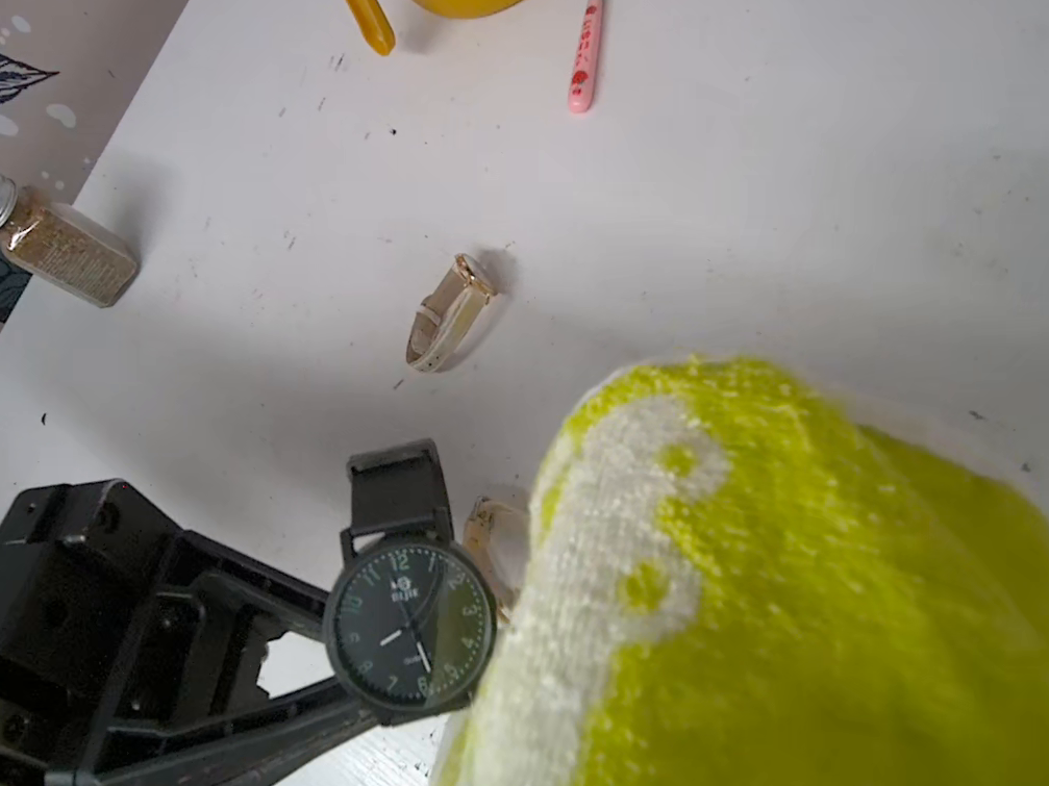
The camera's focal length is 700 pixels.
How wide do my fingers need to spread to hold the black watch located at 410,631? Tell me briefly. Approximately 3.5 centimeters.
Taking depth into account, what's the distance between the black watch located at 410,631 and the beige watch located at 447,313? Tell me briefly. Around 31.3 centimeters, point to point.
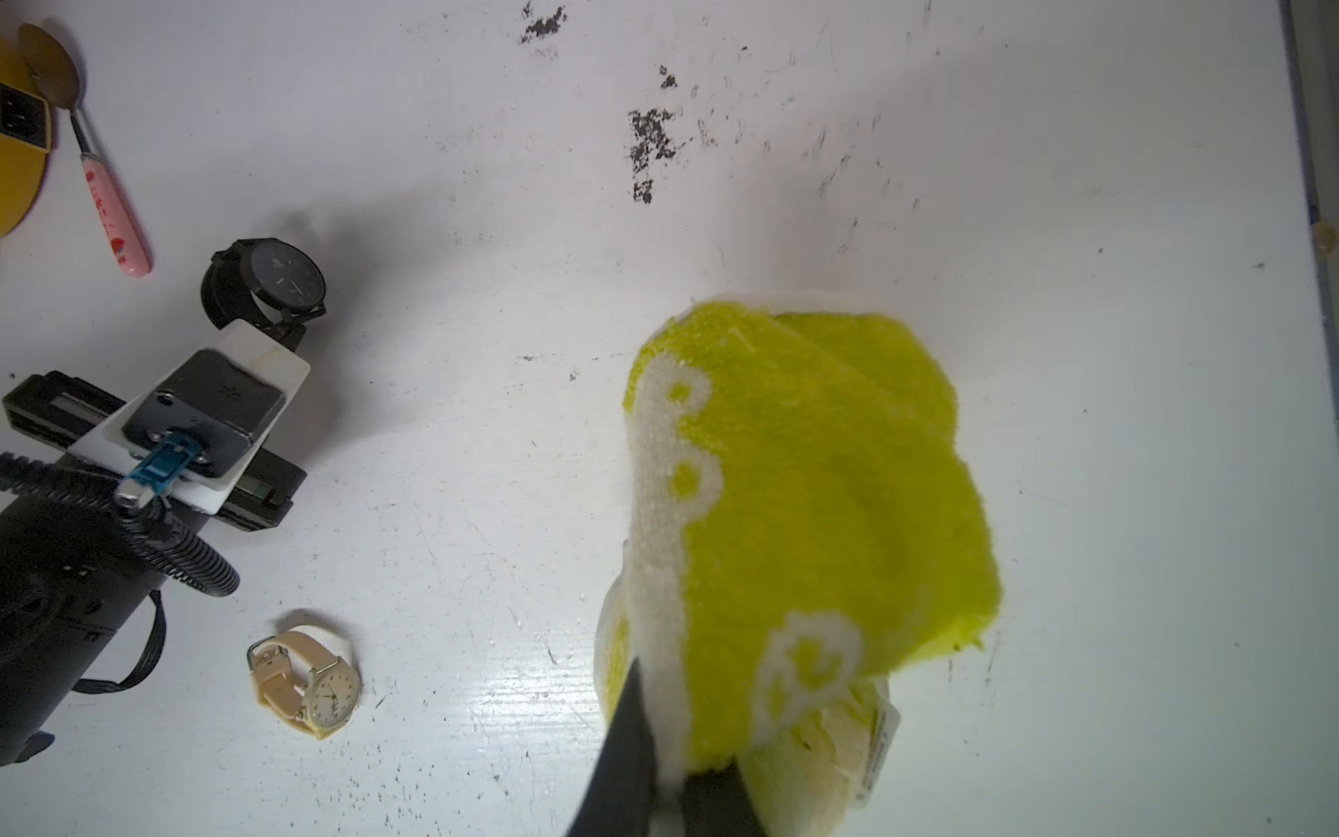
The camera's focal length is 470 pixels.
How wide do my fingers need to spread to hold the beige watch? Tell me briefly. Approximately 5.1 centimeters.
Taking depth into account, what's the distance between the tabletop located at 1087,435 and the beige watch located at 311,684? Tell me briefly. Around 43.2 centimeters, point to point.
